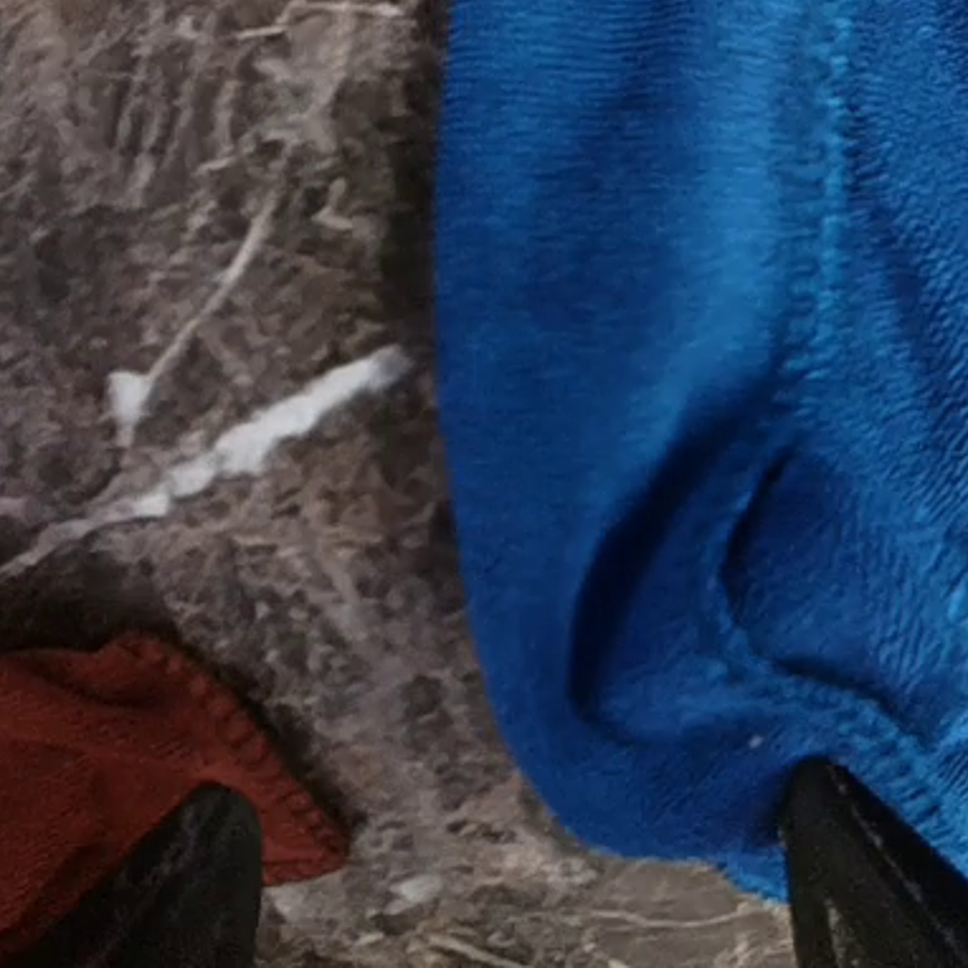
Input: Is the blue towel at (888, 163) sitting left or right of the fingertips?
Output: Right.
Input: How far is it, along the gripper's heading, from the fingertips to the blue towel?
Output: 2.9 centimetres.
